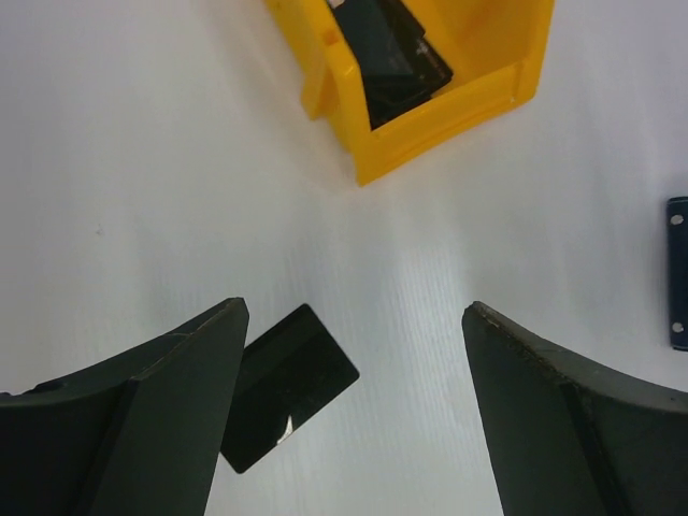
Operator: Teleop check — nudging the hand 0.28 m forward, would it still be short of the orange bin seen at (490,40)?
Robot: No
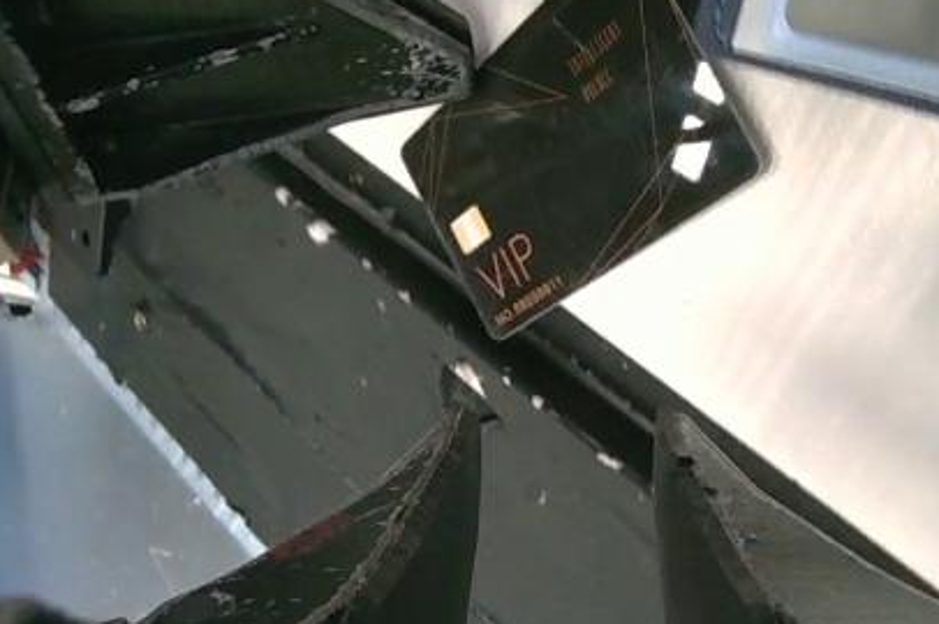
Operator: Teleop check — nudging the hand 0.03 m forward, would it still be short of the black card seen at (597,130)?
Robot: Yes
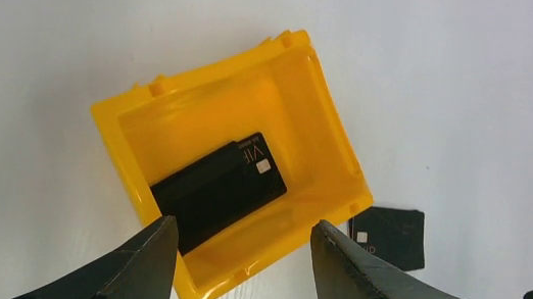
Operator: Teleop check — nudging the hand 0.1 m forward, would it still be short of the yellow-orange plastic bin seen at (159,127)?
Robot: Yes
